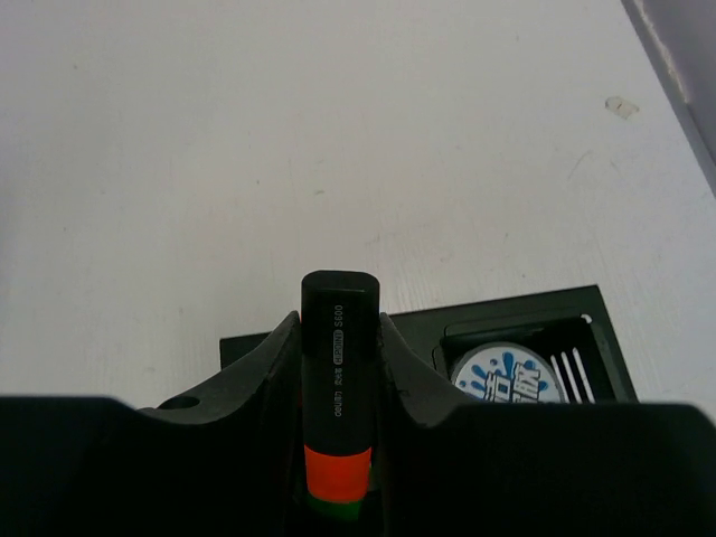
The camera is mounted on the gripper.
> depth of pixel column 291, row 246
In inches, please. Leave out the unit.
14.2
> checking depth order, pixel column 526, row 17 or pixel column 107, row 203 nearer the camera?
pixel column 107, row 203
> Less than 20 inches from the camera: is that where pixel column 184, row 360 is?
yes
> Tell me the distance between the camera and pixel column 156, row 346. In inches, please. Leave out the unit.
12.9
> Tell me the distance between the camera and pixel column 316, row 120. In inches, please. Leave out the unit.
15.9
